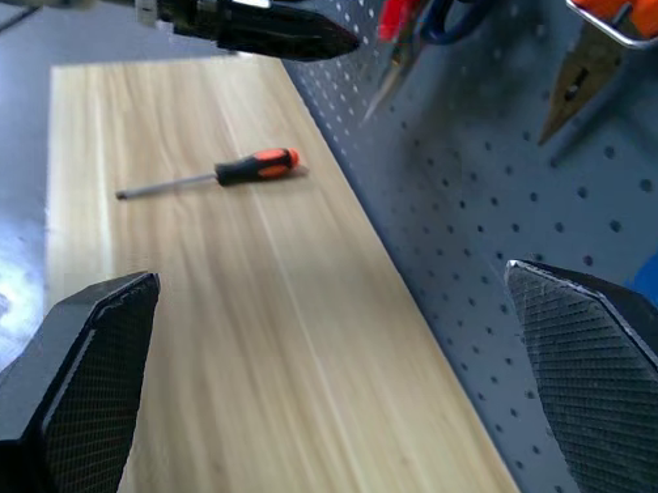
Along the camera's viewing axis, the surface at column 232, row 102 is 24 inches out.
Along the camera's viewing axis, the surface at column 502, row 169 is 12 inches out.
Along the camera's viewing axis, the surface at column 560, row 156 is 10 inches out.
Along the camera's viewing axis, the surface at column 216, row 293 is 16 inches out.
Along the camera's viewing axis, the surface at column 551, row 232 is 11 inches out.
